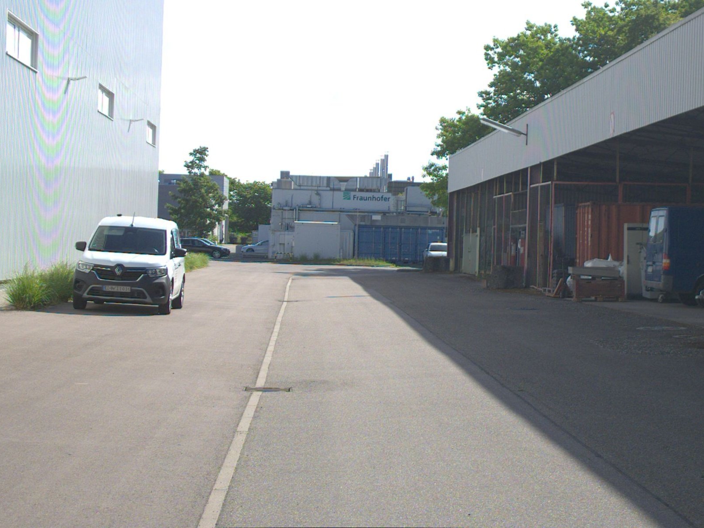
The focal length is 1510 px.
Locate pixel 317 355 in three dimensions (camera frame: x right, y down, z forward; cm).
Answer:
(-46, 122, 2017)

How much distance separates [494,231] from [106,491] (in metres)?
55.6

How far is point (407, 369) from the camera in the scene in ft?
58.5

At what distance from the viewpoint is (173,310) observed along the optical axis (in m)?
28.0

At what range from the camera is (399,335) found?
24.1 metres

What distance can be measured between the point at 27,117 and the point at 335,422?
26065 millimetres

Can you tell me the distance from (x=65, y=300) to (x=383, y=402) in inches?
602

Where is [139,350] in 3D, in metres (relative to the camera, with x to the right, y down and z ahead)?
(-2.74, 1.11, 19.38)

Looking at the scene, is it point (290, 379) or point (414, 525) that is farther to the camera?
point (290, 379)

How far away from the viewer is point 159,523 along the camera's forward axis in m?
8.06

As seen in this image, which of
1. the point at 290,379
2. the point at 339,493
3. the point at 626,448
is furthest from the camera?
the point at 290,379

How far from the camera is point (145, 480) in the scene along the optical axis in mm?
9467

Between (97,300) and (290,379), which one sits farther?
(97,300)

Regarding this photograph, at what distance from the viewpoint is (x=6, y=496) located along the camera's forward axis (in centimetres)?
857

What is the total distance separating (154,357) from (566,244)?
2666 centimetres

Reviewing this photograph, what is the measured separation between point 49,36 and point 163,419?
1151 inches

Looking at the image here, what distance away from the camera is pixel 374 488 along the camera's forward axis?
9.35 meters

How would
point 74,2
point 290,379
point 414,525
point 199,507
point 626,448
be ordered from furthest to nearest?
point 74,2 → point 290,379 → point 626,448 → point 199,507 → point 414,525

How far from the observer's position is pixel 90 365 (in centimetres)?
1713

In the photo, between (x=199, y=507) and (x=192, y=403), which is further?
(x=192, y=403)

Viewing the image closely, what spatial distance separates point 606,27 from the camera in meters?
80.0

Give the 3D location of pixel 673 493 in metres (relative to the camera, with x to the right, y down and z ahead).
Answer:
(1.94, 1.37, 9.10)

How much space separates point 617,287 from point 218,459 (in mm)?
27810
